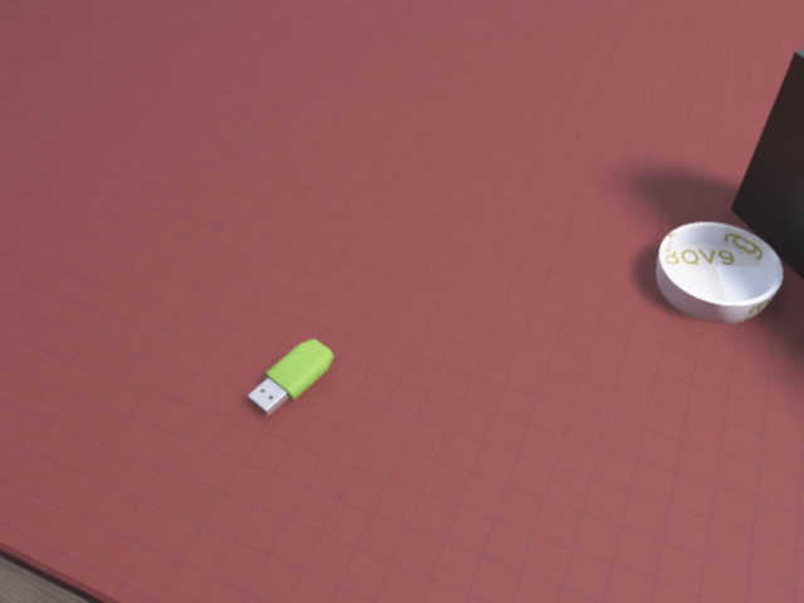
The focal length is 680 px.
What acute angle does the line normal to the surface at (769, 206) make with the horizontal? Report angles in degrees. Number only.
0

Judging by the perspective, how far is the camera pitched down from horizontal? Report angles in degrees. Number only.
49

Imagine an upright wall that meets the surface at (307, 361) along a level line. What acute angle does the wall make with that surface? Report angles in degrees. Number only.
89

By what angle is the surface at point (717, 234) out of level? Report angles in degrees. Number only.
86

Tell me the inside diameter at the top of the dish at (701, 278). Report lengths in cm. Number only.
4.9

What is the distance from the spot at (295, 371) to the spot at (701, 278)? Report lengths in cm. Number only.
19.5

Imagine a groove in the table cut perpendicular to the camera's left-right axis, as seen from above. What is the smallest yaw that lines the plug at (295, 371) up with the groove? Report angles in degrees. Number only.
45

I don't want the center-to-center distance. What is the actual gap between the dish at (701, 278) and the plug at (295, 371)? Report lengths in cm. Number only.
15.6

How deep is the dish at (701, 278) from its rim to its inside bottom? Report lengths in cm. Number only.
1.1

